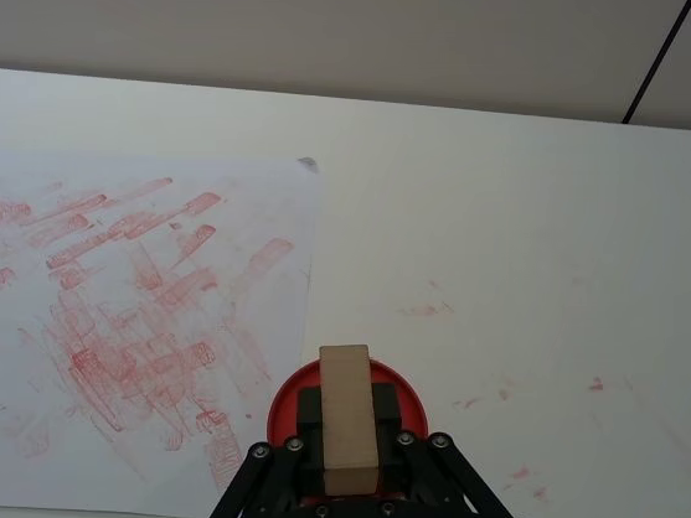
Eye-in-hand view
Compute the depth of the white tabletop located at (532, 260) in camera coordinates. (in inches) Just the number. Answer: 10.5
Can you tell if the wood-coloured stamp located at (347, 418) is more than 3 inches away from the camera? True or false? Answer: true
Along the viewing direction, how far away is point (267, 504)? (in inches) Just the number. Answer: 4.7
